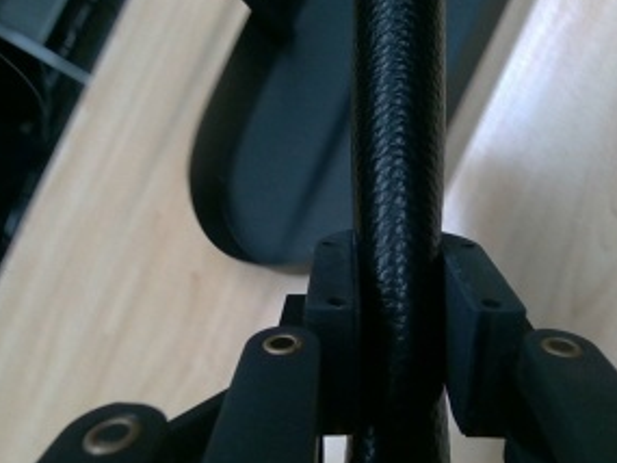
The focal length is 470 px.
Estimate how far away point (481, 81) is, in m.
0.252
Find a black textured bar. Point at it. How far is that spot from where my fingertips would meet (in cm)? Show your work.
Where the fingertips would meet: pixel (388, 276), depth ~ 11.4 cm
Black textured bar: pixel (397, 453), depth ~ 8.8 cm
Forward = object depth - fingertip depth = 8.8 - 11.4 = -2.6 cm
Right of the fingertips ~ -0.1 cm
Down from the fingertips ~ 3.2 cm
Distance = sqrt(forward**2 + right**2 + down**2) = sqrt((-2.6)**2 + (-0.1)**2 + 3.2**2) = 4.1 cm
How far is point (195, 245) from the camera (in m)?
0.324
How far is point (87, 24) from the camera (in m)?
1.363
